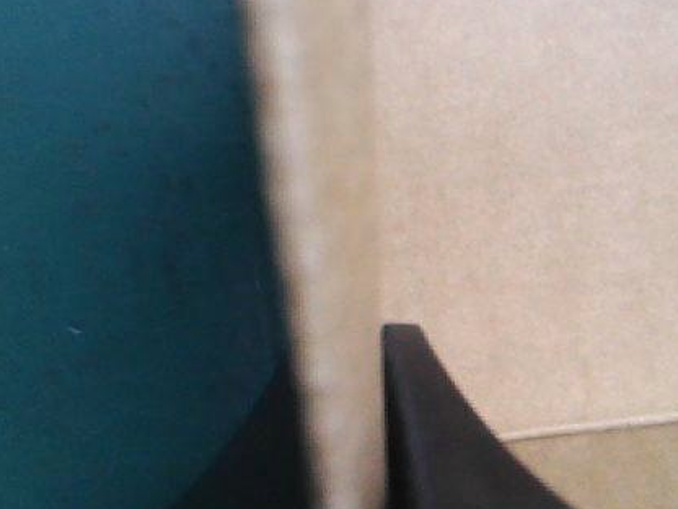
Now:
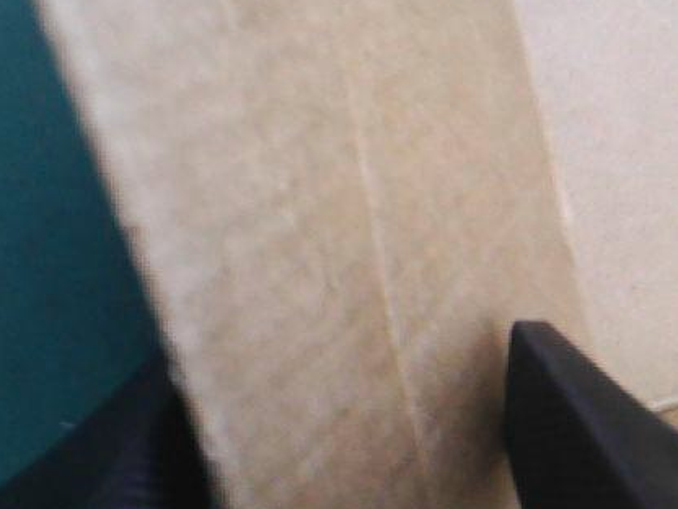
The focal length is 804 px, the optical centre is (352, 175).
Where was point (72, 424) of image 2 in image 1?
[84, 339]
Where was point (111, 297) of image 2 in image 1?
[145, 220]
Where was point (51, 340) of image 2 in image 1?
[79, 252]
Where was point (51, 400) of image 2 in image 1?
[68, 312]
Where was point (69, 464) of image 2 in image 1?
on the gripper
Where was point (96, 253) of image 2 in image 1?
[138, 174]
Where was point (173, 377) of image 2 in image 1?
on the gripper
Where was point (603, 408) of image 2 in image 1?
on the gripper
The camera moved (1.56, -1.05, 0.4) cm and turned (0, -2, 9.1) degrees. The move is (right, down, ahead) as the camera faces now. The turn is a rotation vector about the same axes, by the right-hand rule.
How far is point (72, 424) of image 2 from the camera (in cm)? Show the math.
In image 1: (84, 339)
Lens distortion: small
With the camera's turn undone = (84, 339) rotated by (0, 2, -9.1) degrees = (144, 375)
Disparity in x = 144 - 72 = 72 px
Pixels from centre = 144 - 352 = -208 px
Depth = (focal length × move right - pixels from centre × move ahead) / disparity = (804 × 1.56 - (-208) × 0.4) / 72 = (1254.24 - (-83.2)) / 72 = 1337.44 / 72 = 18.6 cm
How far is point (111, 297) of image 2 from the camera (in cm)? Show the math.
In image 1: (145, 220)
Lens distortion: small
With the camera's turn undone = (145, 220) rotated by (0, 2, -9.1) degrees = (184, 249)
Disparity in x = 184 - 111 = 73 px
Pixels from centre = 184 - 352 = -168 px
Depth = (focal length × move right - pixels from centre × move ahead) / disparity = (804 × 1.56 - (-168) × 0.4) / 73 = (1254.24 - (-67.2)) / 73 = 1321.44 / 73 = 18.1 cm
